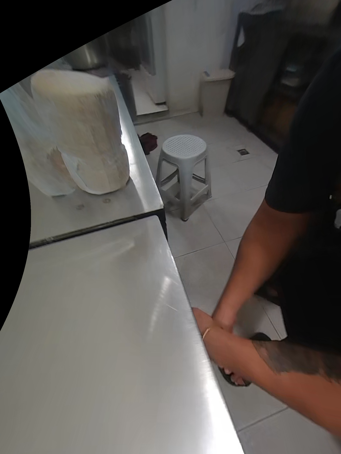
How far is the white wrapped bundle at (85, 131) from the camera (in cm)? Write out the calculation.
Edge pixels: (67, 70), (98, 194)
Physical size ≈ 19.1 cm
Size in the image = √((98 - 67)² + (194 - 70)²) = 128 px
Focal length ≈ 160 px
Distance = focal length · physical size / size in the image = 160 · 19.1 / 128 = 23.9 cm
